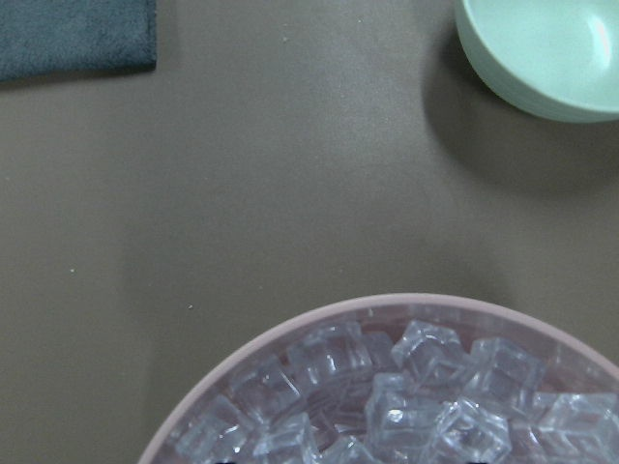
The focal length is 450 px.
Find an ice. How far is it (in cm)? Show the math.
Position in the image: (506, 381)
Endpoints: (489, 410), (514, 343)
Apparent span = √((514 - 489)² + (410 - 343)²) = 72 px
True span ≈ 2.8 cm
Depth = focal length · true span / apparent span = 450 · 2.8 / 72 = 17.5 cm
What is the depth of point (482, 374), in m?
0.170
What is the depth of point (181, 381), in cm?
23.9
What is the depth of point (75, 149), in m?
0.261
